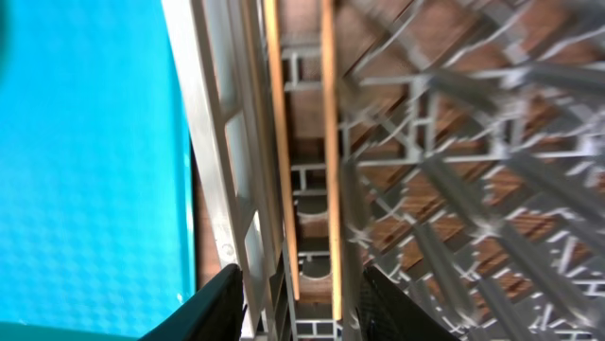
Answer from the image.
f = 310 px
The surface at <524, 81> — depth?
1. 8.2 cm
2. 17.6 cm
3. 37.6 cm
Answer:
2. 17.6 cm
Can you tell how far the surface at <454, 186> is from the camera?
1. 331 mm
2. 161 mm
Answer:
2. 161 mm
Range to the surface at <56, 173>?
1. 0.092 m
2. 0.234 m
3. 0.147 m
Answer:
2. 0.234 m
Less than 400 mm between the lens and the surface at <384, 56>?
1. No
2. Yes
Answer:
2. Yes
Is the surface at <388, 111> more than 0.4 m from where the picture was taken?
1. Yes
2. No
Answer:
2. No
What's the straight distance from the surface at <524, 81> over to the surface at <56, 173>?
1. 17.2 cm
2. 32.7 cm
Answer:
2. 32.7 cm
